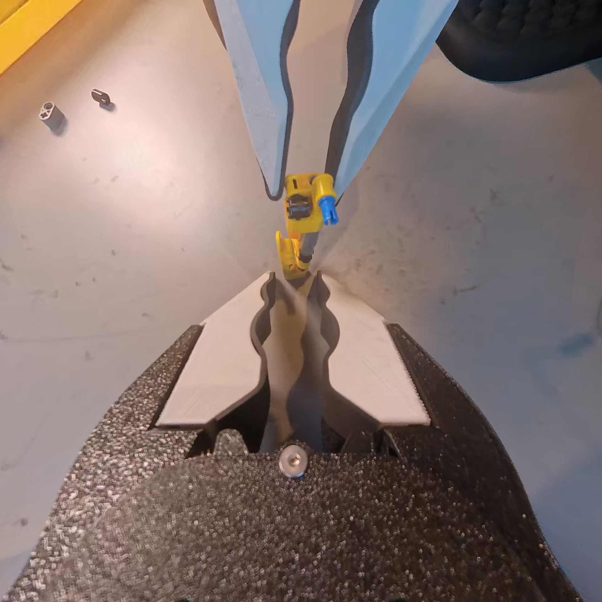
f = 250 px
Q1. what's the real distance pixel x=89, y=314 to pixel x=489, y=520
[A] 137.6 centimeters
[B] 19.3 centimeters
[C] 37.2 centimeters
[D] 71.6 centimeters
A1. B

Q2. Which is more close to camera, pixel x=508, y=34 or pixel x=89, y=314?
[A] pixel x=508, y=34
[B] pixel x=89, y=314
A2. B

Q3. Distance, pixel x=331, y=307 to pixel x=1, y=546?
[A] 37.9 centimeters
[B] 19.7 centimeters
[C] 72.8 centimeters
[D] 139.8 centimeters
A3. B

